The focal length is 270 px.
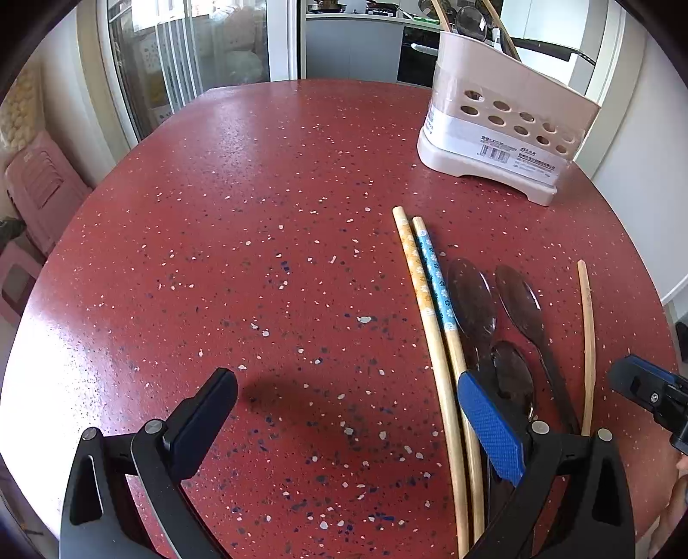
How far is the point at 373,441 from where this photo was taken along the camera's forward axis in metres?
0.10

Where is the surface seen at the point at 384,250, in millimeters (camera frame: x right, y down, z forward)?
(23, -27, 162)

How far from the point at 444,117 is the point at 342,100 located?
221 millimetres

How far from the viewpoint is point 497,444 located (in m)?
0.07

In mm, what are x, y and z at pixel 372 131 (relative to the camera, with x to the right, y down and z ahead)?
(28, -182, 257)

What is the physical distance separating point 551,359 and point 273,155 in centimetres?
27.9

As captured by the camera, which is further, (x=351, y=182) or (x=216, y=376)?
(x=351, y=182)

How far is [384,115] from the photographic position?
0.29 meters

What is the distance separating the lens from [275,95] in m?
0.34

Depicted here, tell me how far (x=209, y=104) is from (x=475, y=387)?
0.55 m

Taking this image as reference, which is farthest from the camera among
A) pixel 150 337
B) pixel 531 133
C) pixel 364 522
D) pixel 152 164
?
pixel 152 164

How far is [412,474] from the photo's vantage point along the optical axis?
0.317ft

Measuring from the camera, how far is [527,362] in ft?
0.41

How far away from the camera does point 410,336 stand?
13.3cm

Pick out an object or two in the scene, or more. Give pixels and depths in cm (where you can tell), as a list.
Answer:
- red speckled table (258, 214): 17.6 cm
- glass door (172, 56)
- holder (508, 128): 16.0 cm
- plain bamboo chopstick (588, 344)
- yellow-patterned chopstick (419, 284): 14.3 cm

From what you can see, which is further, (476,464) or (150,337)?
(150,337)

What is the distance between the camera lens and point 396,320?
5.41 inches

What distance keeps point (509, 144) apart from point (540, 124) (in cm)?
3.7
